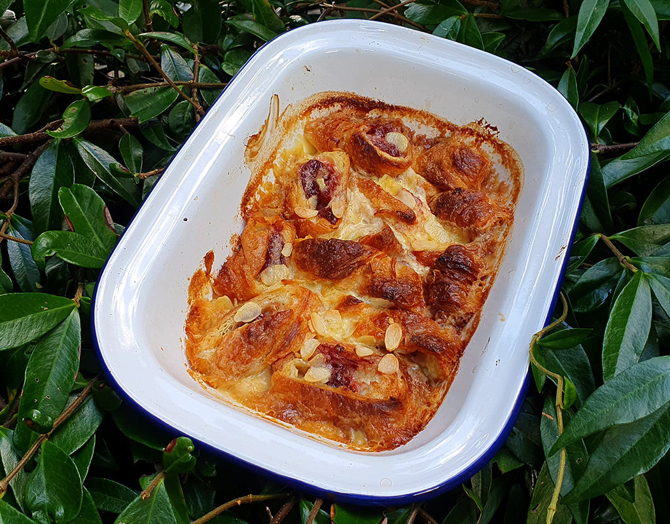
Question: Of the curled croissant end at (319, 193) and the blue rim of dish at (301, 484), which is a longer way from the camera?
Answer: The curled croissant end

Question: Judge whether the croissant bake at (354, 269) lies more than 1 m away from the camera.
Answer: No

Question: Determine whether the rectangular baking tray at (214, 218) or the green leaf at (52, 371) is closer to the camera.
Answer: The green leaf

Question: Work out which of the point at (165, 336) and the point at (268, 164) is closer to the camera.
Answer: The point at (165, 336)

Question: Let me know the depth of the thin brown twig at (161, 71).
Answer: 0.540 m

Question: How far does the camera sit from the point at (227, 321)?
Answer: 0.518 m

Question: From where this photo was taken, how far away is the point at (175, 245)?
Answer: 0.494 m

